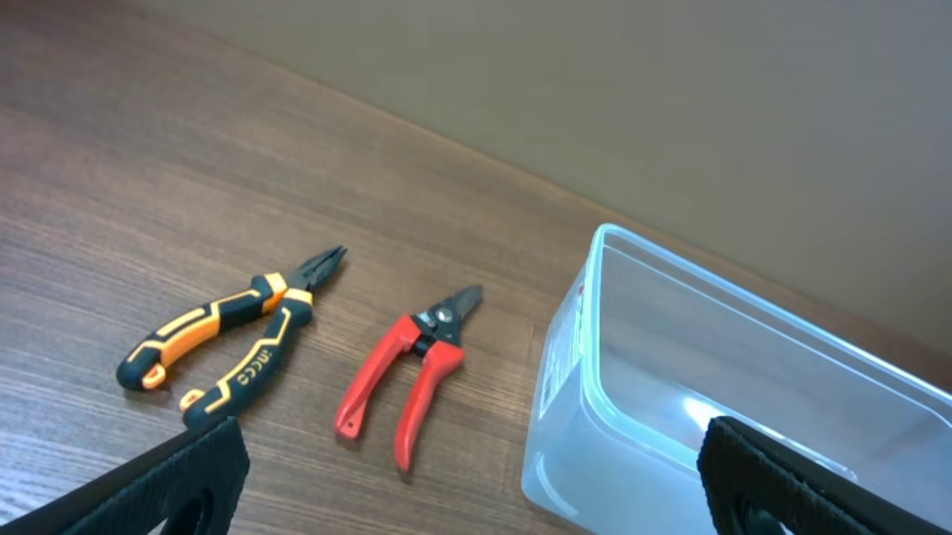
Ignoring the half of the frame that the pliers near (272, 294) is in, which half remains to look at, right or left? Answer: right
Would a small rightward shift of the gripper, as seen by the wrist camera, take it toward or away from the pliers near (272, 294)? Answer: away from
